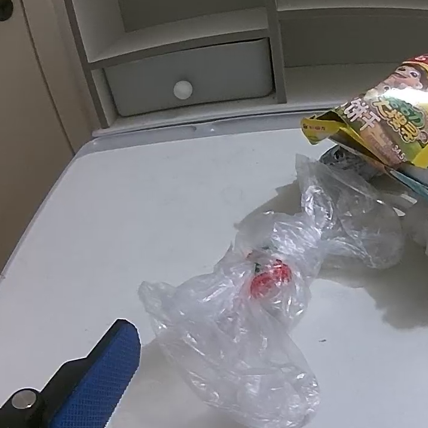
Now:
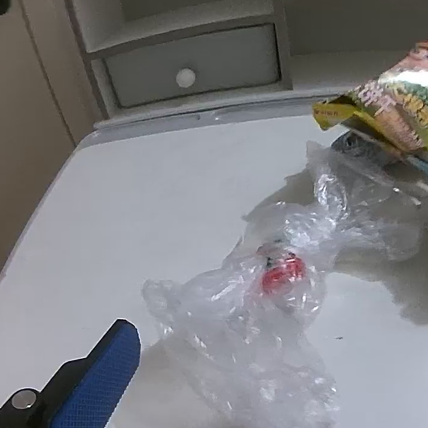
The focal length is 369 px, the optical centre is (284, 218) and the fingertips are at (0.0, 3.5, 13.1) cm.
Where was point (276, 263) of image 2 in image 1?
[264, 269]
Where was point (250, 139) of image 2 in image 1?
[243, 151]
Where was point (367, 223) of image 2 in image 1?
[352, 233]
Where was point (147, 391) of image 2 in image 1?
[143, 388]
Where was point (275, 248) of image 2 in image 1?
[263, 255]
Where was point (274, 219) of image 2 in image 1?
[263, 227]
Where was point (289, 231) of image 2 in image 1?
[276, 238]
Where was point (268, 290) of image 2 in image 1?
[255, 293]
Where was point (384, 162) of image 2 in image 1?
[369, 175]
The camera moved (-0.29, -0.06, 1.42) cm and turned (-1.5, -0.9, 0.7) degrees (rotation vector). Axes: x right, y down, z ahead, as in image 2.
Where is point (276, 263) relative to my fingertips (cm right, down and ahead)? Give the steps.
Match in image 1: (264, 269)
Lens distortion: small
Without the rotation = (264, 269) rotated by (1.5, 0.9, -0.7) degrees = (270, 259)
Parallax in x = 270 - 276 = -6 px, too small to triangulate
Depth by eye: about 19.7 cm
Right of the camera = (x - centre x) * depth / focal length = (276 - 284) * 19.7 / 369 = -0.4 cm
Down from the camera = (y - centre y) * depth / focal length = (263 - 218) * 19.7 / 369 = 2.4 cm
Offset = (right, down, depth) - fingertips = (-0.4, 2.4, 19.7) - (0.0, 3.5, 13.1) = (-0.4, -1.1, 6.6) cm
If I closed now, would that point be between the fingertips? no
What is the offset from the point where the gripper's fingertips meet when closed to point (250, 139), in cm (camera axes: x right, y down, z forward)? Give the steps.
Match in image 1: (243, 151)
Lens distortion: small
Without the rotation = (243, 151) rotated by (1.5, 0.9, -0.7) degrees = (248, 142)
Parallax in y = 142 - 139 = 3 px, too small to triangulate
Depth by eye: about 36.6 cm
Right of the camera: about -3.4 cm
Down from the camera: about -8.0 cm
Offset = (right, down, depth) - fingertips = (-3.4, -8.0, 36.6) - (0.0, 3.5, 13.1) = (-3.4, -11.5, 23.5) cm
If I closed now, would that point be between the fingertips? no
